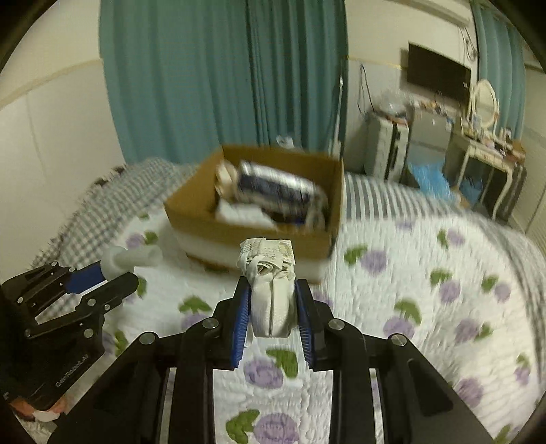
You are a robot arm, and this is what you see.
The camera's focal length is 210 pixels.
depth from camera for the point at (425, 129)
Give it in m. about 1.203 m
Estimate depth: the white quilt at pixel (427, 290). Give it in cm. about 24.1 cm
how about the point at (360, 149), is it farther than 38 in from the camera yes
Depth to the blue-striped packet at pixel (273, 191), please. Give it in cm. about 29.9 cm
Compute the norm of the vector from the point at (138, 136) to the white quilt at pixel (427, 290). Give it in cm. about 110.4 cm
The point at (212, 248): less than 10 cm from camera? no
